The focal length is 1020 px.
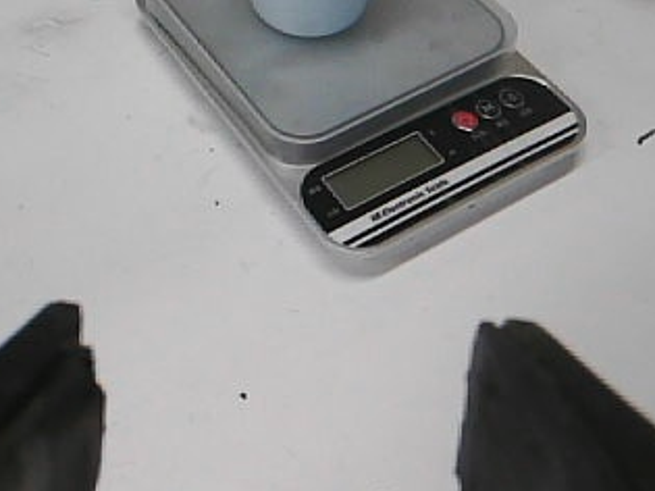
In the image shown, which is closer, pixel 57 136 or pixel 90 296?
pixel 90 296

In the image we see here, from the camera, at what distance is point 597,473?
0.090m

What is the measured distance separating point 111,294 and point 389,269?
11.9 centimetres

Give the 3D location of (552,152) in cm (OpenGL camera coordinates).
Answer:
(10.2, 4.2, -46.5)

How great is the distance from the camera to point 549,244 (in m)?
0.458

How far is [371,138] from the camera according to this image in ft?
1.502

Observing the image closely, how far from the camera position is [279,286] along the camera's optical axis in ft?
1.431

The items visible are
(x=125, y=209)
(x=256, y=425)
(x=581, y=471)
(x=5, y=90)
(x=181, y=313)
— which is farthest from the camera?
(x=5, y=90)

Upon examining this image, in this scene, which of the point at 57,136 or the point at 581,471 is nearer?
the point at 581,471

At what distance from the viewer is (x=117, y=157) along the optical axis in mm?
472

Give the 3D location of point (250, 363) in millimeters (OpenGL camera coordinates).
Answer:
(-31, -47, -415)

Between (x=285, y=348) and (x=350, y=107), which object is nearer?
(x=285, y=348)

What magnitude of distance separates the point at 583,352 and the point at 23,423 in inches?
14.20

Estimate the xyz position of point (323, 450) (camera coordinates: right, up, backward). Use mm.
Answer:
(-2, -77, -396)

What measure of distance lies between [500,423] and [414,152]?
348 millimetres

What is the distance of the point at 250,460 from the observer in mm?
392

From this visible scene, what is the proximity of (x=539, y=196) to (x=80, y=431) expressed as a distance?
38.5 cm

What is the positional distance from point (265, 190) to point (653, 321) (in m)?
0.177

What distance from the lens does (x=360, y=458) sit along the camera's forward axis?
39.5 cm

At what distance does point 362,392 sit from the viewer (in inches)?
16.17

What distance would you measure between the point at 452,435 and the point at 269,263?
10.6 centimetres

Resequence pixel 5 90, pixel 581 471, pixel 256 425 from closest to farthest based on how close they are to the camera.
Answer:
pixel 581 471, pixel 256 425, pixel 5 90

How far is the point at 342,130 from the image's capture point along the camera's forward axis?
443mm
